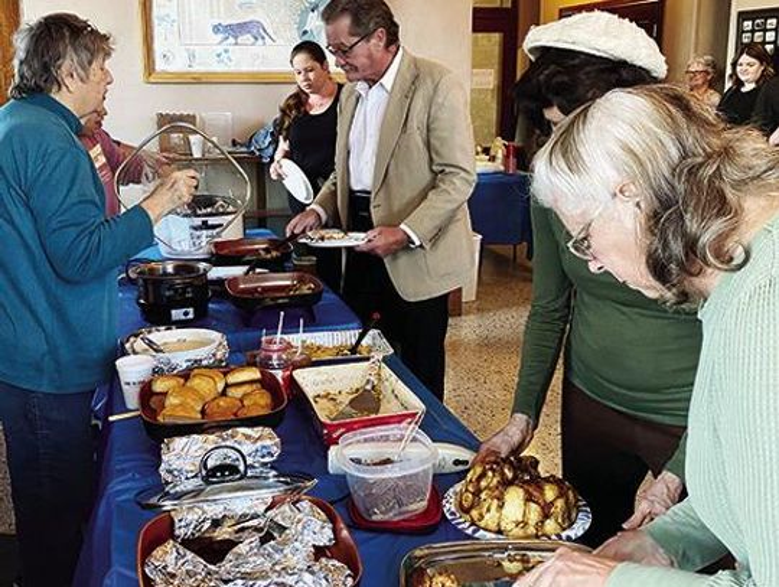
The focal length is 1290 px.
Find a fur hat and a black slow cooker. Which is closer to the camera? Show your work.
Fur hat: at (599, 39), depth ≈ 259.7 cm
Black slow cooker: at (170, 290), depth ≈ 356.8 cm
Compare the depths: 259.7 < 356.8
Closer: fur hat
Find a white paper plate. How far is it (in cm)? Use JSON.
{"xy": [486, 534], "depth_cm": 233.1}
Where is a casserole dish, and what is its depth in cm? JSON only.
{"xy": [211, 424], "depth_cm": 267.1}
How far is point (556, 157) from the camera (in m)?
2.098
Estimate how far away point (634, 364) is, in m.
2.776
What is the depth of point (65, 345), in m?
3.288
